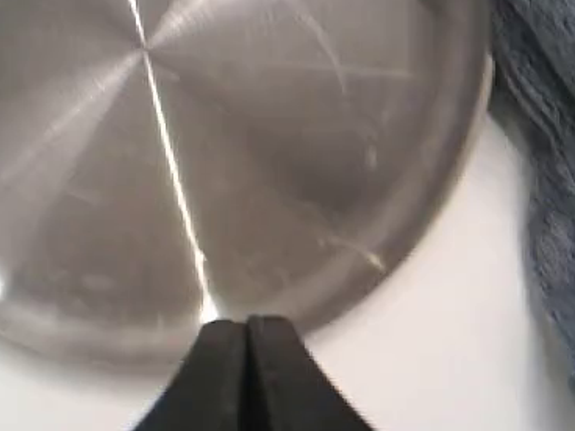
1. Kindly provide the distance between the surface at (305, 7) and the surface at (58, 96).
4.2 in
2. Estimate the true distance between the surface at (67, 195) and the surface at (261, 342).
8.9 in
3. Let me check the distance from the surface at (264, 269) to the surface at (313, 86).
2.9 in
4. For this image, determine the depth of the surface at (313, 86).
11.5 in
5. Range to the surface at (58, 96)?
12.1 in
